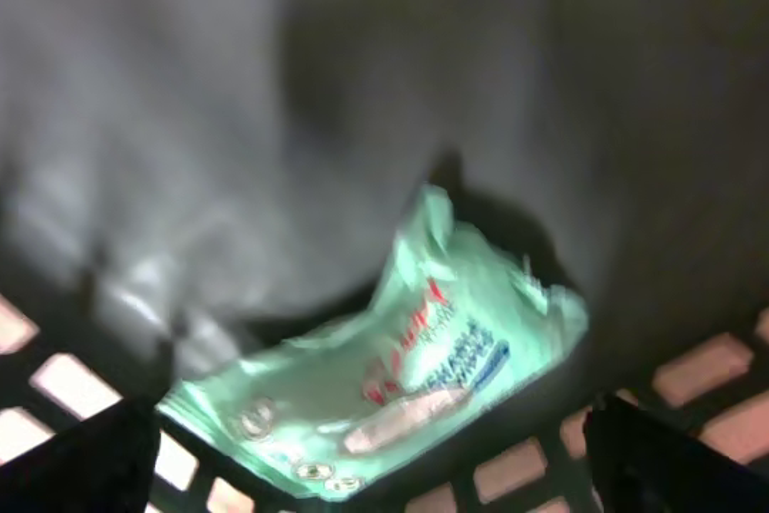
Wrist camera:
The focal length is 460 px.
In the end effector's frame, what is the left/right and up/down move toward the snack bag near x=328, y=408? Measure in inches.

It's 0.4 inches to the left and 1.2 inches down in the gripper's frame.

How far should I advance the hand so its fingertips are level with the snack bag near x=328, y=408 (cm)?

Close to 3.5 centimeters.

